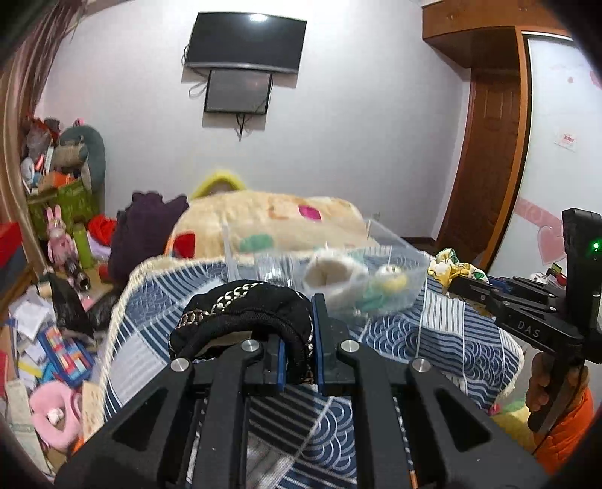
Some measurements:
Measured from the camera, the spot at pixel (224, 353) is seventy-three millimetres away.
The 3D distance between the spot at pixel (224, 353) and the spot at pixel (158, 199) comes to eight hundred ninety-eight millimetres.
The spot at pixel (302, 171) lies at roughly one thousand five hundred ninety-seven millimetres from the camera.
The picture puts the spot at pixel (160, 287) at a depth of two hundred eighty-six millimetres.
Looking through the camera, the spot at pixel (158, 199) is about seven hundred sixty-seven millimetres away.
